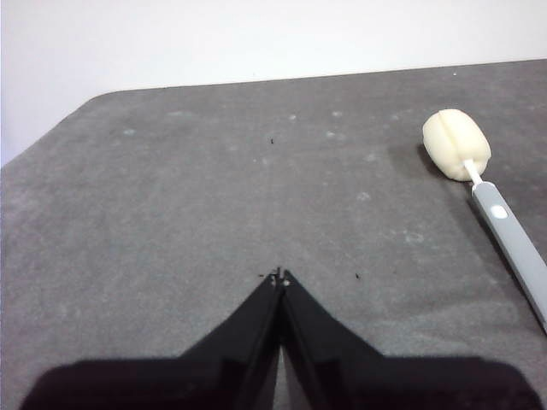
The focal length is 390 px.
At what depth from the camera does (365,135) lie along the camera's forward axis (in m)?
0.504

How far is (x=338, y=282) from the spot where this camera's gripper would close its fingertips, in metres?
0.170

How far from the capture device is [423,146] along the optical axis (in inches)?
18.33

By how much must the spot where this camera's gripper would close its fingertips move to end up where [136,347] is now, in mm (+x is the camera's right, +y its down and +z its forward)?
(-94, 62, 130)

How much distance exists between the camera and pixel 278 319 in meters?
0.115

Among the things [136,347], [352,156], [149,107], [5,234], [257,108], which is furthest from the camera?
[149,107]

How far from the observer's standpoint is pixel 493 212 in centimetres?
31.4

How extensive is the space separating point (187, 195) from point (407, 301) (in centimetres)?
24.5

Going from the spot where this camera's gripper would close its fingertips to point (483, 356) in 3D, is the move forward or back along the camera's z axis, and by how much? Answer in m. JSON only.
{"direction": "forward", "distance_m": 0.104}

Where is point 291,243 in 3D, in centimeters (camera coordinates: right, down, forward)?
(1.0, 3.3, 32.9)

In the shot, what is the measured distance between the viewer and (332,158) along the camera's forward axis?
45.6 cm

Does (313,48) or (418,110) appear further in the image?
(313,48)

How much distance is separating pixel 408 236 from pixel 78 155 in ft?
1.399

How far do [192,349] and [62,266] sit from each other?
0.953 feet

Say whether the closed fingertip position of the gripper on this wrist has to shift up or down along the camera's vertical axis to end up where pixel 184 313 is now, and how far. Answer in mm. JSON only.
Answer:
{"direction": "down", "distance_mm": 46}

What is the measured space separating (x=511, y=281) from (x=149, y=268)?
27.1 cm

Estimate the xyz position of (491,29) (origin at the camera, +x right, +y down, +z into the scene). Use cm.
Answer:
(37.9, -31.6, 69.8)

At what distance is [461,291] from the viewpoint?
270 mm

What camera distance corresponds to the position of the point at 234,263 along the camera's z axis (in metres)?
0.313

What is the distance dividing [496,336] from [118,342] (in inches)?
9.40

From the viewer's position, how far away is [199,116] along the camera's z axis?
60.9cm

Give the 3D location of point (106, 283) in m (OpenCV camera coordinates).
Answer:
(-0.136, 0.061, 0.305)

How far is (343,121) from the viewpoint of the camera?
0.549 m

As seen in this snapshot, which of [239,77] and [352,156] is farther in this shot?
[239,77]

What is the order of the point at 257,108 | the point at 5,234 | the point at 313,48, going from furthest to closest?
the point at 313,48 > the point at 257,108 > the point at 5,234

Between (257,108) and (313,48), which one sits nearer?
(257,108)

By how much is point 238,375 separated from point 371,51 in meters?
0.739
